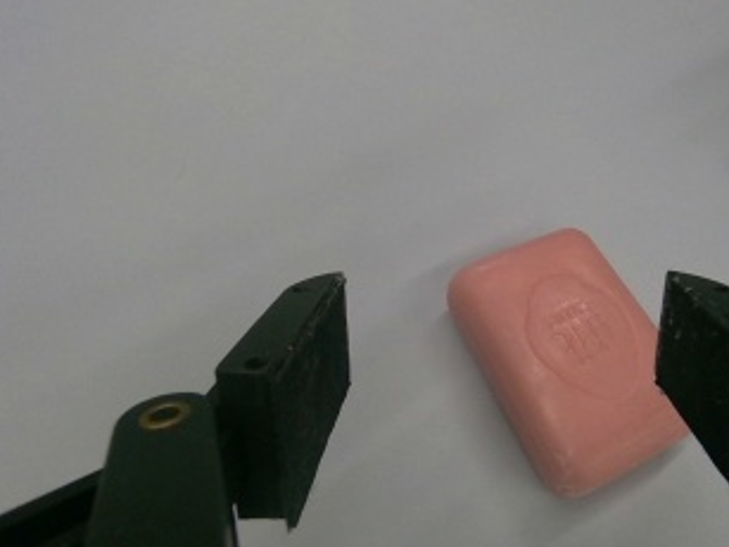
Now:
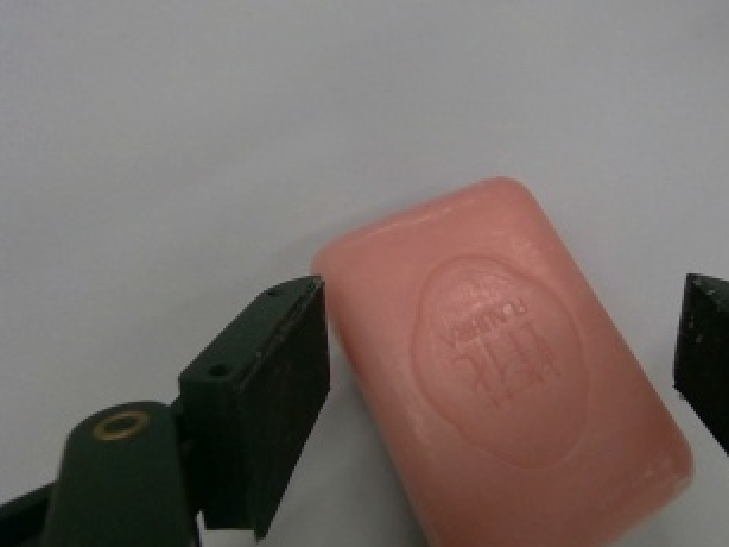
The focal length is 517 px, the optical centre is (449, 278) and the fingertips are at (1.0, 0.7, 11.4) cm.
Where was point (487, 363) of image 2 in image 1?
[573, 337]
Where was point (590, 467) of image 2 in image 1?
[642, 401]
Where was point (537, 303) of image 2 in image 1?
[601, 303]
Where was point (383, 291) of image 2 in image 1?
[504, 294]
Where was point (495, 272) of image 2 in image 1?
[573, 284]
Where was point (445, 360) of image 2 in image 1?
[547, 335]
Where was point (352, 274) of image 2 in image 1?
[482, 285]
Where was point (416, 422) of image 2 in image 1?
[532, 371]
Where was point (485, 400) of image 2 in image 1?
[574, 359]
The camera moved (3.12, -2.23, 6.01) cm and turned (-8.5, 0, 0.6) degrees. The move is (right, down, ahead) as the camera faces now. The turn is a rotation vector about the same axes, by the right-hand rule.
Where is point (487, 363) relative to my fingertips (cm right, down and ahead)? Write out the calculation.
In image 1: (573, 337)
Lens distortion: small
Without the rotation = (573, 337) rotated by (8.5, 0, -0.6) degrees = (573, 259)
Shift in y = 259 - 363 = -104 px
Pixels from centre = 259 - 278 = -19 px
Depth = (focal length * move down - pixels from centre * move ahead) / shift = (517 * (-2.23) - (-19) * 6.01) / (-104) = (-1152.91 - (-114.19)) / (-104) = -1038.72 / (-104) = 10.0 cm
Right of the camera = (x - centre x) * depth / focal length = (487 - 449) * 10.0 / 517 = 0.7 cm
Down from the camera = (y - centre y) * depth / focal length = (363 - 278) * 10.0 / 517 = 1.6 cm
From the fingertips = (right, down, depth) - fingertips = (0.7, 1.6, 10.0) - (1.0, 0.7, 11.4) = (-0.3, 0.9, -1.4) cm
Would closing now pinch that exact spot? yes
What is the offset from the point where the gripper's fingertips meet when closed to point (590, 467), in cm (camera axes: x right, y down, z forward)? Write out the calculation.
In image 1: (642, 401)
Lens distortion: small
Without the rotation = (642, 401) rotated by (8.5, 0, -0.6) degrees = (638, 320)
Shift in y = 320 - 467 = -147 px
Pixels from centre = 320 - 278 = 42 px
Depth = (focal length * move down - pixels from centre * move ahead) / shift = (517 * (-2.23) - 42 * 6.01) / (-147) = (-1152.91 - 252.42) / (-147) = -1405.33 / (-147) = 9.6 cm
Right of the camera = (x - centre x) * depth / focal length = (590 - 449) * 9.6 / 517 = 2.6 cm
Down from the camera = (y - centre y) * depth / focal length = (467 - 278) * 9.6 / 517 = 3.5 cm
From the fingertips = (right, down, depth) - fingertips = (2.6, 3.5, 9.6) - (1.0, 0.7, 11.4) = (1.6, 2.8, -1.8) cm
Would closing now pinch that exact spot? no
